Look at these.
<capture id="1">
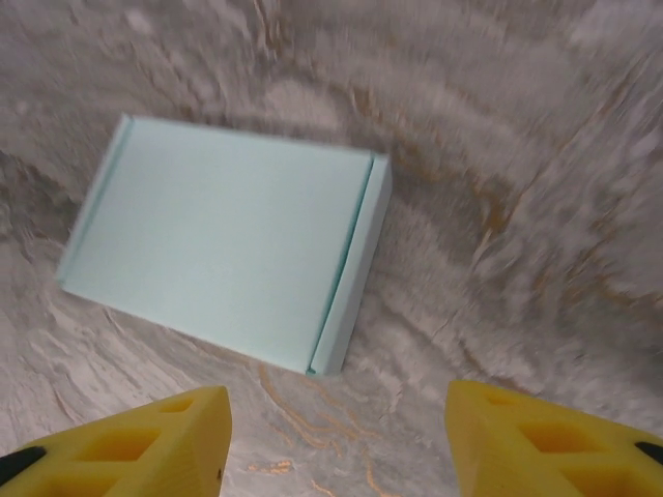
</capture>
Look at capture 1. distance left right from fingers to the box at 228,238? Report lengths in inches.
2.0 in left.
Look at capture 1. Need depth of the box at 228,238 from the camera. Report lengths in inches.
7.5 in.
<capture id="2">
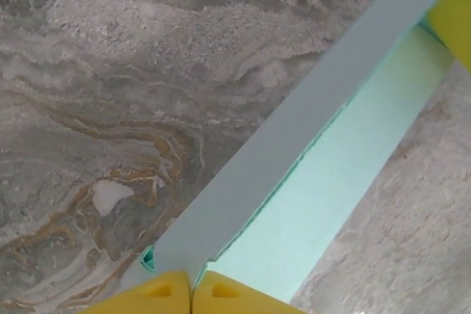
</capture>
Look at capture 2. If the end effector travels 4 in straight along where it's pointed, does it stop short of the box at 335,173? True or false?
False.
